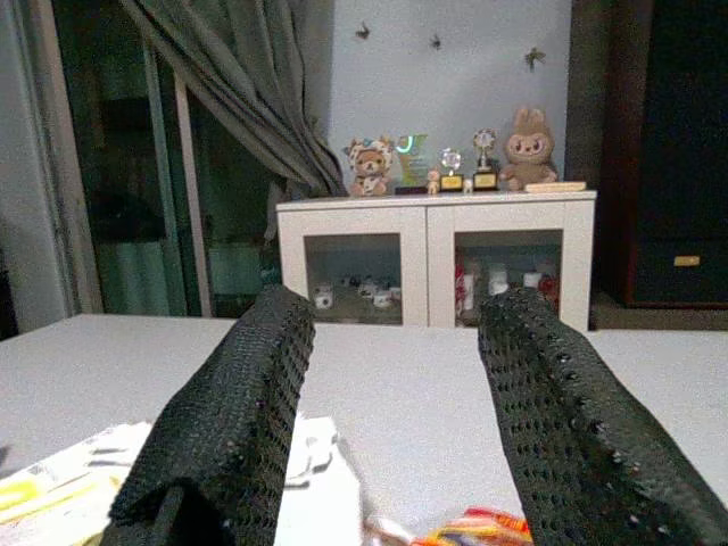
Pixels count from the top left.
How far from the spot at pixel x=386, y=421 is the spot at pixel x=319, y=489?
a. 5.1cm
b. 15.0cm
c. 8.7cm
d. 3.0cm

b

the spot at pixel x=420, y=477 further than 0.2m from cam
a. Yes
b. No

a

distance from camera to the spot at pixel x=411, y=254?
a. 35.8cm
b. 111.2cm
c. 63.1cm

b

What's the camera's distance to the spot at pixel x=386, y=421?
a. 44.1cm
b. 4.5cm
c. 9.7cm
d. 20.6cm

a

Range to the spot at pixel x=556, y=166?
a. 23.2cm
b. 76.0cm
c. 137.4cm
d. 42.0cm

c

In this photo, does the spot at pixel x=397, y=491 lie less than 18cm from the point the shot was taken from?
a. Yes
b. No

b

